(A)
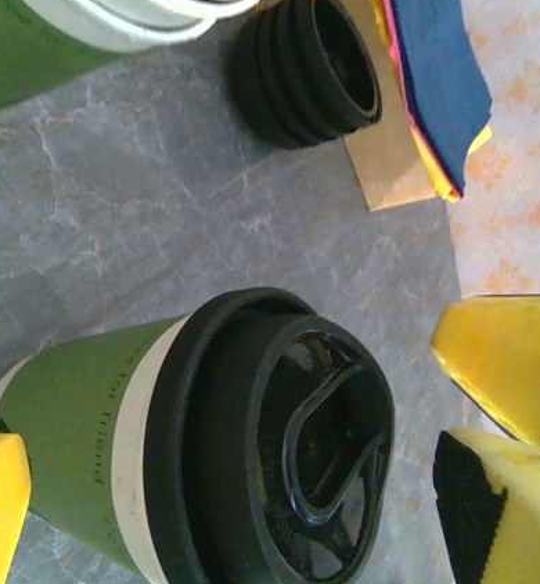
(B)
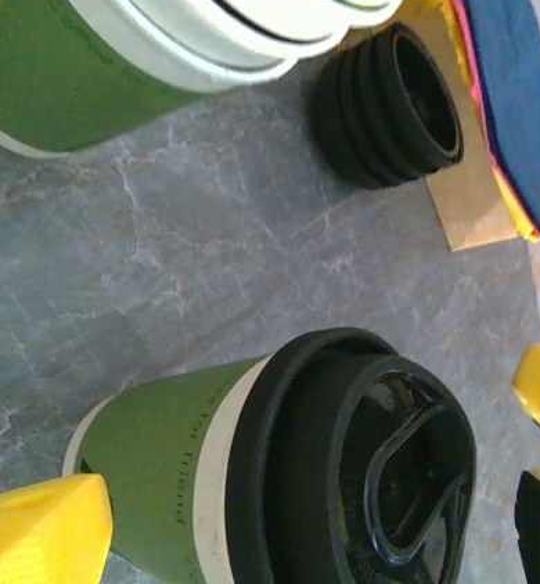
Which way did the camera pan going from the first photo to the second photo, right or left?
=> left
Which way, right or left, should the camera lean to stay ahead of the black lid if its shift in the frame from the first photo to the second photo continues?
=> right
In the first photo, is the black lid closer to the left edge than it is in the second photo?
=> yes
